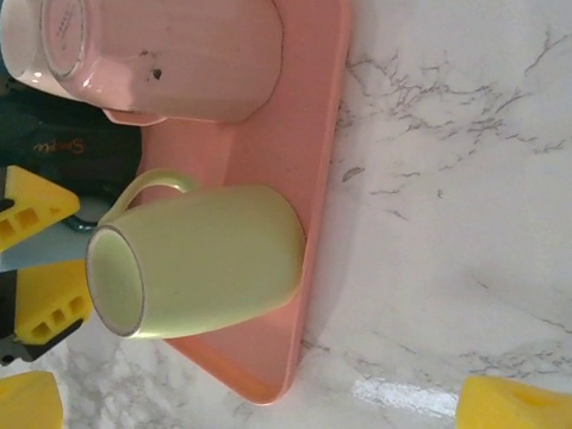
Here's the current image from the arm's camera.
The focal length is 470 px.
Looking through the camera, the spot at pixel (x=237, y=334) is about 32.5 centimeters away.
A straight line from the spot at pixel (x=402, y=186) to the spot at pixel (x=49, y=310) would be 20.5 centimeters long.
Measured in 3D, the distance from the spot at pixel (x=496, y=292) to the spot at pixel (x=178, y=257) is 14.6 centimeters.
In camera coordinates, the spot at pixel (x=540, y=25) has a depth of 19.3 centimeters.
The distance from the camera to the spot at pixel (x=496, y=292) is 21.6 centimeters.
